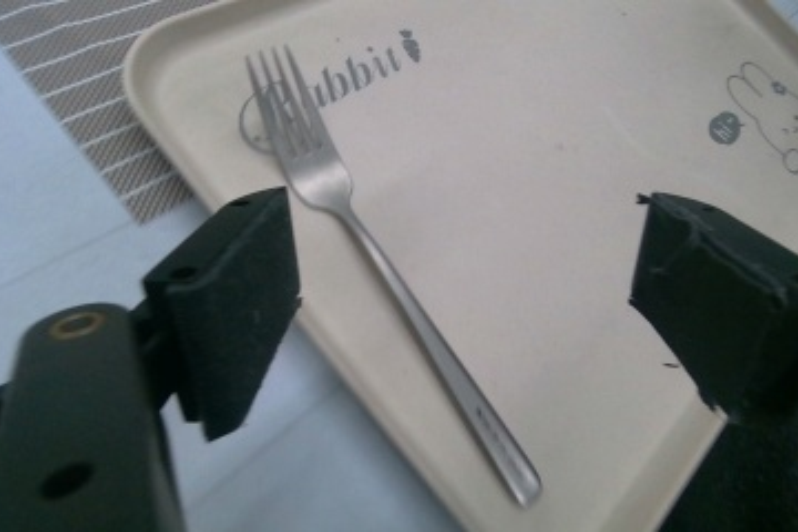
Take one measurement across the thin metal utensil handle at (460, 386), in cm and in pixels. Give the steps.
True span ≈ 13.0 cm
Opposite edges: (342, 209), (533, 497)
Span in pixels = √((533 − 342)² + (497 − 209)²) = 346 px
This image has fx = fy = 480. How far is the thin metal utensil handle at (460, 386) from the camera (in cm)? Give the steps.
Depth = focal length × true span / span in pixels = 480 × 13.0 / 346 = 18.0 cm
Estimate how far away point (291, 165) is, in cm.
19.3
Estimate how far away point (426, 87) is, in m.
0.228
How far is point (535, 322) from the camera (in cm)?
19.9
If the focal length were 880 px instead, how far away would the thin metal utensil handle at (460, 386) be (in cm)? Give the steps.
Depth = focal length × true span / span in pixels = 880 × 13.0 / 346 = 33.1 cm
